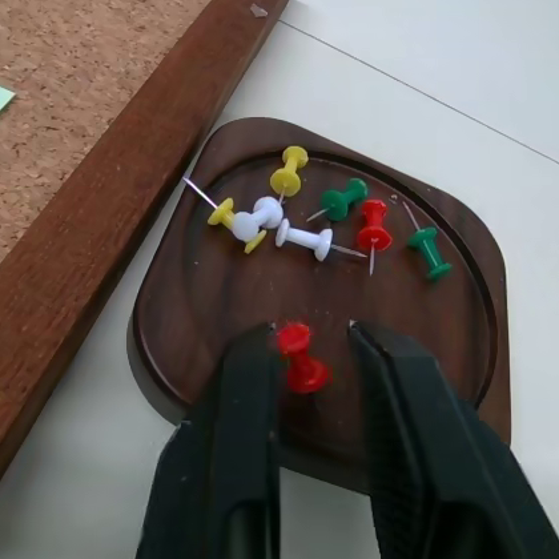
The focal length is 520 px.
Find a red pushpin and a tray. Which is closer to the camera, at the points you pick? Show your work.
Red pushpin: pixel (301, 354), depth ≈ 10.9 cm
Tray: pixel (453, 332), depth ≈ 13.4 cm
Depths: 10.9 < 13.4
Closer: red pushpin
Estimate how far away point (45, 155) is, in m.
0.113
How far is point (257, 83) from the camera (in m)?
0.165
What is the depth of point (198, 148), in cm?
13.5
